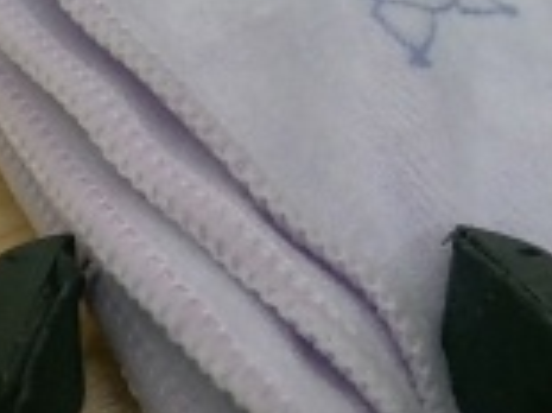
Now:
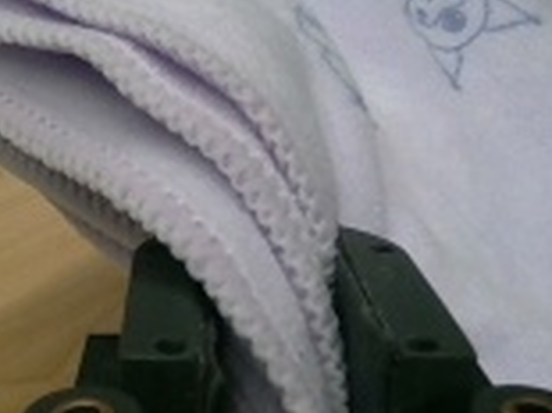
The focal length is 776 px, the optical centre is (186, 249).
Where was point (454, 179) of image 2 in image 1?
moved
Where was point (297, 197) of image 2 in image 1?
moved
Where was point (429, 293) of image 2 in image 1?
on the gripper
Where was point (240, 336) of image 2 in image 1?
moved
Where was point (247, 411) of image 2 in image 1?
moved
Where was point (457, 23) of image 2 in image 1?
moved
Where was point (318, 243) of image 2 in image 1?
moved
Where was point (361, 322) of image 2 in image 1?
on the gripper
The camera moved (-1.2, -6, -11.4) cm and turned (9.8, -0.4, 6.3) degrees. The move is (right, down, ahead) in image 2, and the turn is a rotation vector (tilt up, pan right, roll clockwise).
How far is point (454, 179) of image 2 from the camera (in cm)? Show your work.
Match in image 1: it moved, so can't triangulate
Estimated depth ≈ 13.6 cm
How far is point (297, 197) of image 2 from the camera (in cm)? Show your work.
Match in image 1: it moved, so can't triangulate
Estimated depth ≈ 9.5 cm
